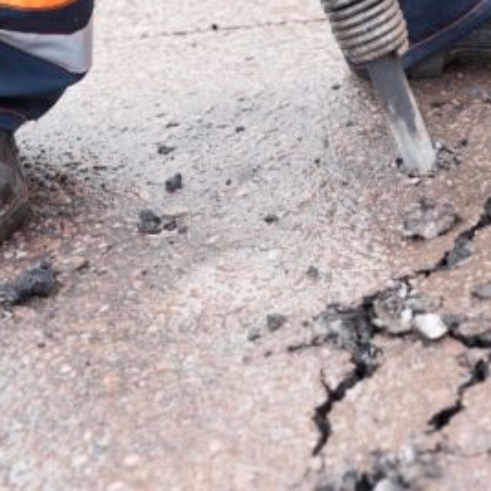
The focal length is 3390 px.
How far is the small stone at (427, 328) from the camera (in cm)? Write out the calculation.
Opposite edges: (412, 326), (447, 326)
Real size ≈ 3.2 cm
Size in pixels = 447 - 412 = 35 px
Depth = focal length × real size / size in pixels = 3390 × 3.2 / 35 = 309.9 cm
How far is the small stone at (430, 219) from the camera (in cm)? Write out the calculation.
Opposite edges: (402, 219), (459, 219)
Real size ≈ 5.4 cm
Size in pixels = 459 - 402 = 57 px
Depth = focal length × real size / size in pixels = 3390 × 5.4 / 57 = 321.2 cm
